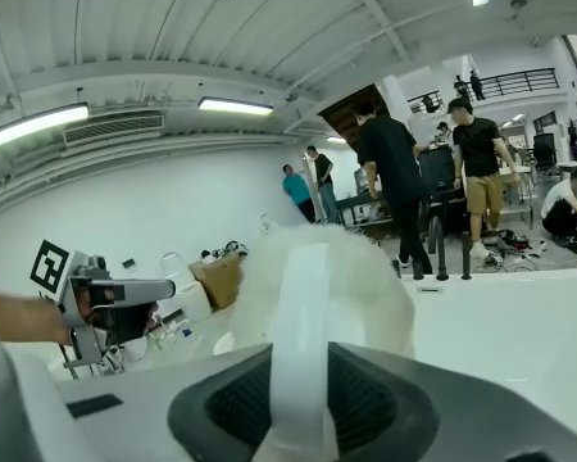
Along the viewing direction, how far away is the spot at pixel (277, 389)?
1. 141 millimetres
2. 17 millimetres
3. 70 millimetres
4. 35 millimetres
3. 70 millimetres
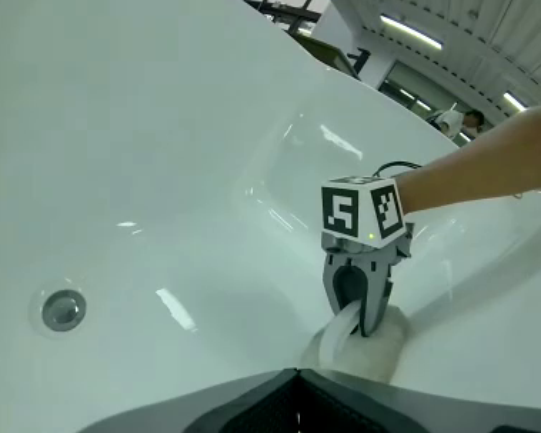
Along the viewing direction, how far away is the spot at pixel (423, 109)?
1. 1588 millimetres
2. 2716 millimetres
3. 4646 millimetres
3. 4646 millimetres
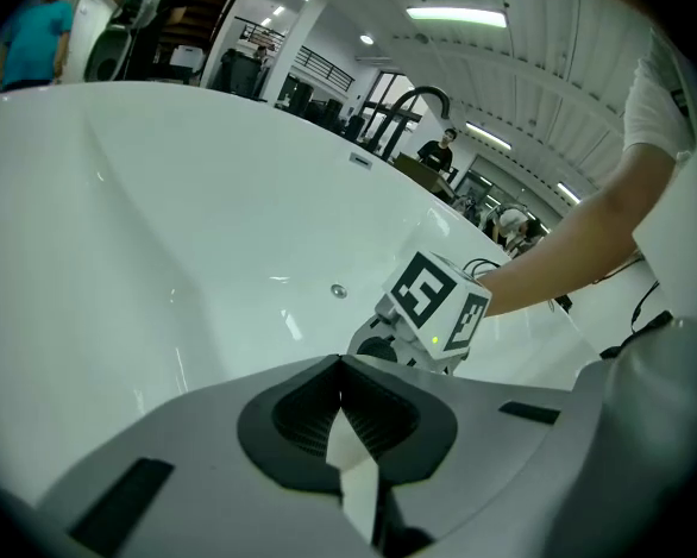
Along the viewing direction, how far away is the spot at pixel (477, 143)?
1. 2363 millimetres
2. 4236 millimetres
2. 4236 millimetres
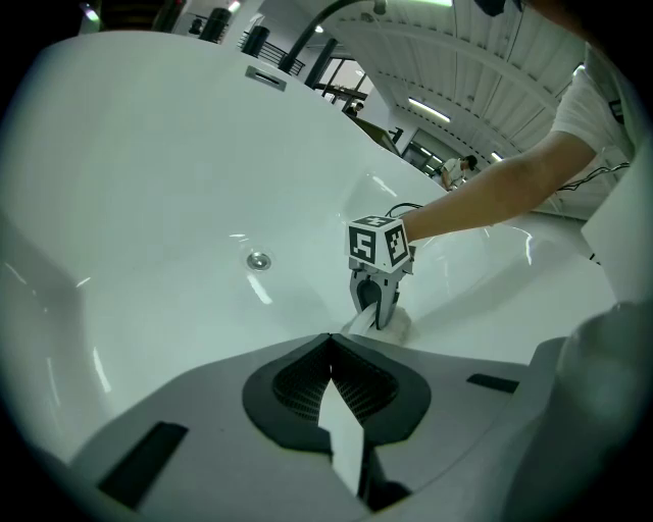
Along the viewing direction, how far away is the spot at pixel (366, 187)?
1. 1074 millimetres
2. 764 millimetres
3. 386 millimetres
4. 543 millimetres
2. 764 millimetres
